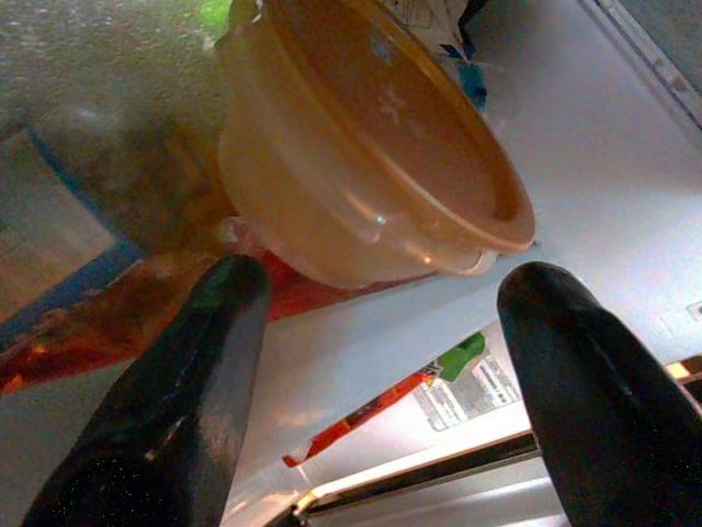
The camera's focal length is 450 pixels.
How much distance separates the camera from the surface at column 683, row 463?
5.3 centimeters.
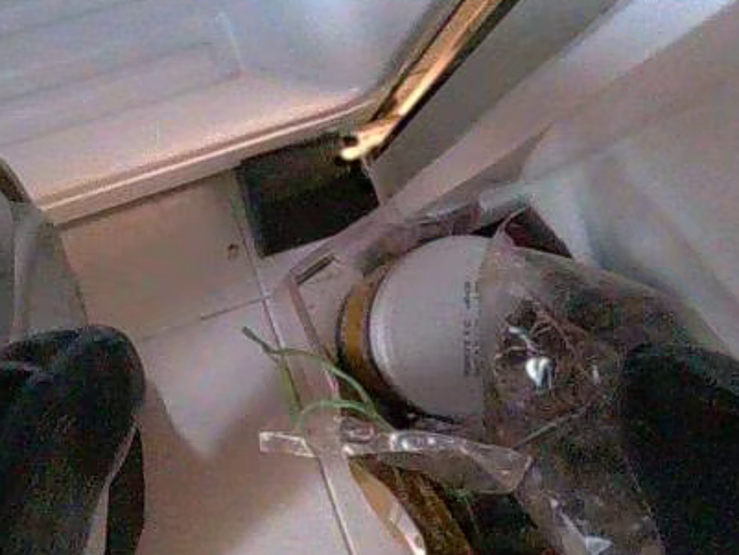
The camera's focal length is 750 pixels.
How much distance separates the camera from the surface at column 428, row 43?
34.5 centimeters.
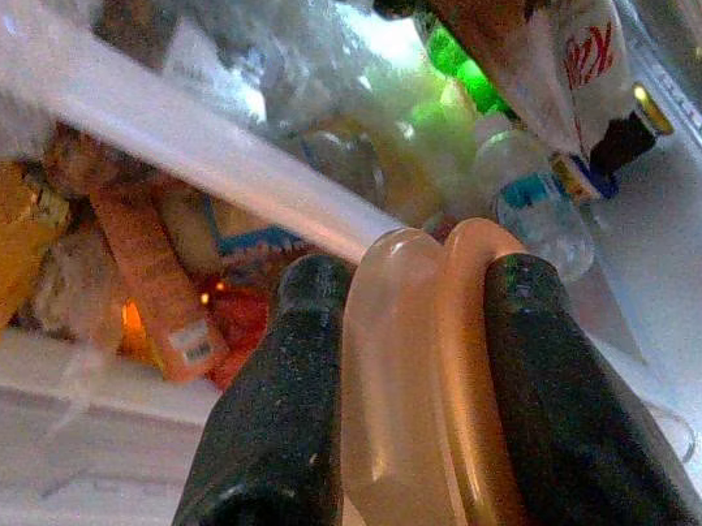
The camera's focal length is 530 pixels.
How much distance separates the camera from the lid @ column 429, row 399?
7.5 centimeters.
